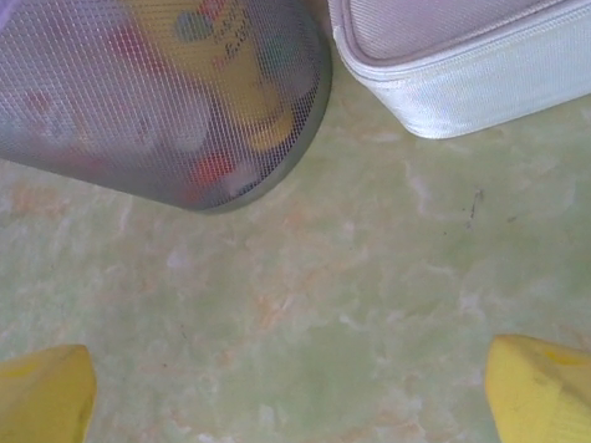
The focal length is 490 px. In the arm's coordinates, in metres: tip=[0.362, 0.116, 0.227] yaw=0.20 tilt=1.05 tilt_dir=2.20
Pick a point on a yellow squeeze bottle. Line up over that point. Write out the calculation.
Yellow squeeze bottle: at (214, 35)
Spot straight below the gripper: (534, 395)
Gap right in the picture ≈ -0.095 m
Gap up in the picture ≈ 0.189 m
Picture right, in the arm's axes = (cos(yaw), sin(yaw)) = (cos(0.20), sin(0.20)) = (0.980, 0.199)
Picture up, in the arm's axes = (-sin(yaw), cos(yaw)) = (-0.199, 0.980)
Move = gap right * picture right + gap up * picture up = -0.095 * (0.980, 0.199) + 0.189 * (-0.199, 0.980) = (-0.131, 0.166) m
Target = tip + move = (0.362, 0.116) + (-0.131, 0.166) = (0.231, 0.282) m
Length of the move = sqrt((-0.131)^2 + 0.166^2) = 0.211 m
Lined up before moving (within 0.02 m)? 0.211 >= 0.02, so no
